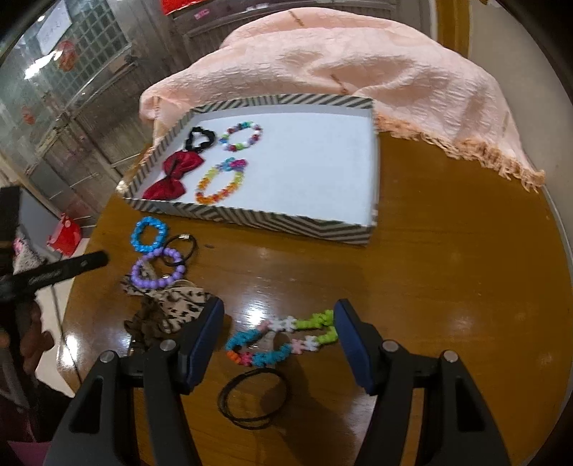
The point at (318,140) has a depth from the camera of 267 millimeters.
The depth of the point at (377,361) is 66 millimeters.
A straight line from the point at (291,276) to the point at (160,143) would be 312 millimeters long.
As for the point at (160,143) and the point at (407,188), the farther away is the point at (160,143).
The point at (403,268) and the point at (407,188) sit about 100 millimeters from each other.
